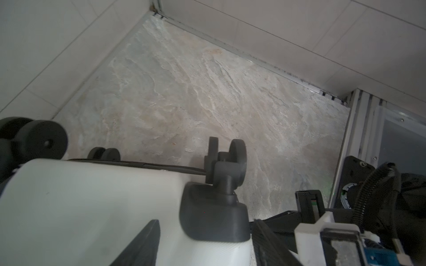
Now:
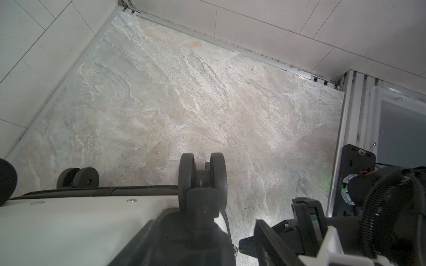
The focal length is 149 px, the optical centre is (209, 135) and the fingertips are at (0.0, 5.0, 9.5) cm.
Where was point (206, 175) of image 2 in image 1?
[228, 155]
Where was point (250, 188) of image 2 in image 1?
[256, 185]
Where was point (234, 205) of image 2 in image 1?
[241, 199]
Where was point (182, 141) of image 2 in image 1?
[197, 135]
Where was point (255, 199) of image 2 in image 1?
[260, 195]
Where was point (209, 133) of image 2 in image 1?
[222, 132]
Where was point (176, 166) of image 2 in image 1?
[190, 157]
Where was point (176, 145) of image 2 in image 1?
[192, 139]
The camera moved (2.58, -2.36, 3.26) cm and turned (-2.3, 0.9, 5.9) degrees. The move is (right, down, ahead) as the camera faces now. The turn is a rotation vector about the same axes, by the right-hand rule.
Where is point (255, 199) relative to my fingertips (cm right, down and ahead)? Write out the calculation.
Match in image 1: (260, 195)
Lens distortion: small
With the camera's turn undone = (260, 195) rotated by (2.3, -0.9, -5.9) degrees = (262, 183)
Parallax in y = 183 - 199 = -16 px
Pixels from centre = 183 - 135 = 48 px
Depth = (focal length * move down - pixels from centre * move ahead) / parallax = (149 * (-2.36) - 48 * 3.26) / (-16) = (-351.64 - 156.48) / (-16) = -508.12 / (-16) = 31.8 cm
Right of the camera: about 10.0 cm
Down from the camera: about 12.7 cm
Offset = (right, down, depth) - fingertips = (10.0, 12.7, 31.8) - (0.0, 5.0, 9.5) = (10.0, 7.7, 22.3) cm
Is that point where the fingertips would close? no
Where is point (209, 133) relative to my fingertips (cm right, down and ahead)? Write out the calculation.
Match in image 1: (222, 132)
Lens distortion: small
With the camera's turn undone = (222, 132) rotated by (2.3, -0.9, -5.9) degrees = (219, 125)
Parallax in x = 219 - 209 = 10 px
Pixels from centre = 219 - 209 = 10 px
Depth = (focal length * move right - pixels from centre * move ahead) / parallax = (149 * 2.58 - 10 * 3.26) / 10 = (384.42 - 32.6) / 10 = 351.82 / 10 = 35.2 cm
Right of the camera = (x - centre x) * depth / focal length = (209 - 209) * 35.2 / 149 = 0.0 cm
Down from the camera = (y - centre y) * depth / focal length = (133 - 135) * 35.2 / 149 = -0.5 cm
Offset = (right, down, depth) - fingertips = (0.0, -0.5, 35.2) - (0.0, 5.0, 9.5) = (0.0, -5.5, 25.7) cm
Is that point where the fingertips would close? no
